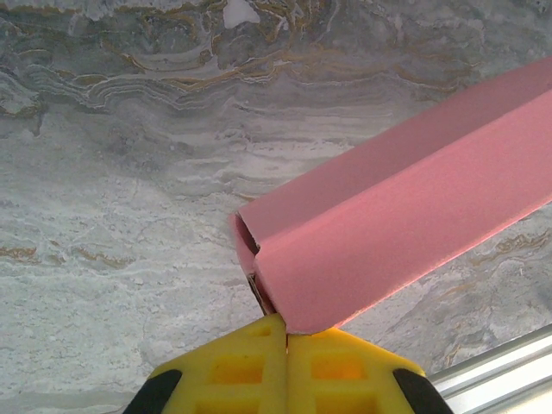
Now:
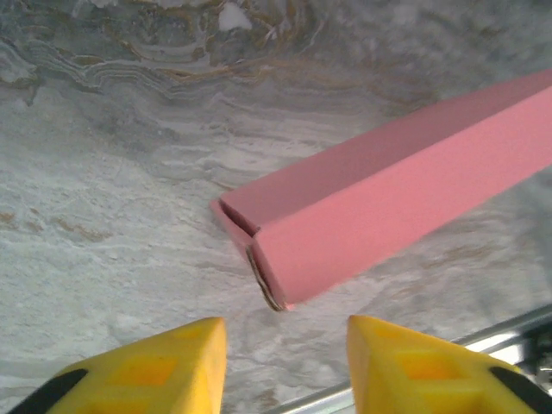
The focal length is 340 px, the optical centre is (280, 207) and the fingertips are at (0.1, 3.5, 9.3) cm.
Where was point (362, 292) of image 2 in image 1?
[406, 296]
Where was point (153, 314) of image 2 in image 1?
[185, 337]
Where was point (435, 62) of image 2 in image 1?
[473, 32]
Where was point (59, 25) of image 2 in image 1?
[56, 45]
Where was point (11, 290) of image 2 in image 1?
[42, 324]
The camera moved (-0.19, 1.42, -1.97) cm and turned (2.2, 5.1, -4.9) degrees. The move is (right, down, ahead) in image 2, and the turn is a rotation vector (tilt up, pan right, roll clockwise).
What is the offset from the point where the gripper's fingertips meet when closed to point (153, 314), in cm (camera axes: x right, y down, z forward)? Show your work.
Match in image 1: (185, 337)
Lens distortion: small
Corrected for the turn = (185, 337) rotated by (-2.2, -5.1, 4.9) degrees = (138, 346)
Parallax in y = 346 − 314 = 32 px
Pixels from centre = 346 − 207 = 139 px
Depth = (focal length × move down − pixels from centre × move ahead) ÷ parallax = (340 × 1.42 − 139 × (-1.97)) ÷ 32 = (482.8 − (-273.83)) ÷ 32 = 756.63 ÷ 32 = 23.6 cm
Right of the camera = (x − centre x) × depth ÷ focal length = (153 − 280) × 23.6 ÷ 340 = -8.8 cm
Down from the camera = (y − centre y) × depth ÷ focal length = (314 − 207) × 23.6 ÷ 340 = 7.4 cm
From the fingertips = (right, down, depth) − fingertips = (-8.8, 7.4, 23.6) − (0.1, 3.5, 9.3) = (-8.9, 3.9, 14.3) cm
Between the fingers? no
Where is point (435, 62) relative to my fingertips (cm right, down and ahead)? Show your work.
Match in image 1: (473, 32)
Lens distortion: small
Corrected for the turn = (473, 32) rotated by (-2.2, -5.1, 4.9) degrees = (444, 70)
Parallax in x = 444 − 435 = 9 px, too small to triangulate
Depth ≈ 27.1 cm
Right of the camera ≈ 12.6 cm
Down from the camera ≈ -11.7 cm
From the fingertips = (right, down, depth) − fingertips = (12.6, -11.7, 27.1) − (0.1, 3.5, 9.3) = (12.5, -15.2, 17.8) cm
Between the fingers? no
